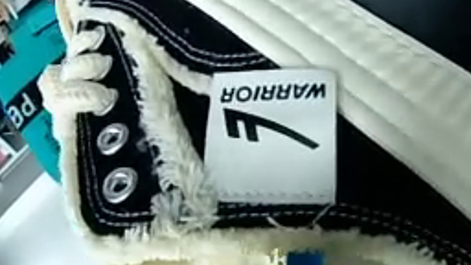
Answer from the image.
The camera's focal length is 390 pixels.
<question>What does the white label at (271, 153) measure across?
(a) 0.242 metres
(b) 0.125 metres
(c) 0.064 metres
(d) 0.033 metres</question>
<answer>(d) 0.033 metres</answer>
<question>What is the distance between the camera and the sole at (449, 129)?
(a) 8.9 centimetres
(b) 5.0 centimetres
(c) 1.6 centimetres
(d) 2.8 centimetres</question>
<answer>(a) 8.9 centimetres</answer>
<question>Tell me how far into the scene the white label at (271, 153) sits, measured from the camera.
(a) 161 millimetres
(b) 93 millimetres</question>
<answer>(b) 93 millimetres</answer>
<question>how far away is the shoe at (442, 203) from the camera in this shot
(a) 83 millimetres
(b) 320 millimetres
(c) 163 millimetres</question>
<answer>(a) 83 millimetres</answer>
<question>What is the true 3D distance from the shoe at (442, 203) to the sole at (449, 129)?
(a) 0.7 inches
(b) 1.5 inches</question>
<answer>(a) 0.7 inches</answer>
